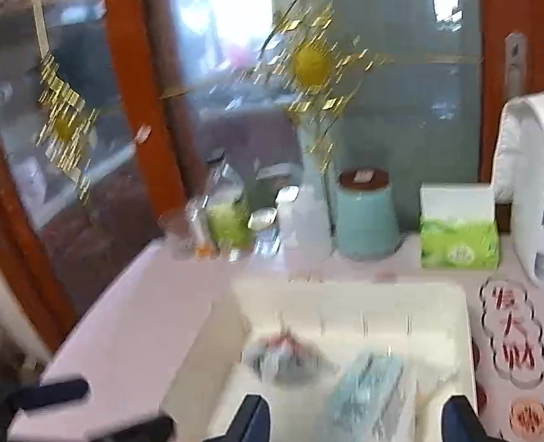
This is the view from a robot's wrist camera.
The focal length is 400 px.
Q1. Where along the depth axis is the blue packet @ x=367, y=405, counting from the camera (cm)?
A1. 36.7 cm

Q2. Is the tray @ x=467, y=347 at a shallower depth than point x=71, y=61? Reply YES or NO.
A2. YES

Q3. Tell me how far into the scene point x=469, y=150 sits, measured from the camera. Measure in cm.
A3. 64.2 cm

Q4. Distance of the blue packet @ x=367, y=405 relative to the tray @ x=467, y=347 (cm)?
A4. 12.1 cm

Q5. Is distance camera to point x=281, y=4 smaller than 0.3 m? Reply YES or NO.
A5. NO

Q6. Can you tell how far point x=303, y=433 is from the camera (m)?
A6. 0.382 m

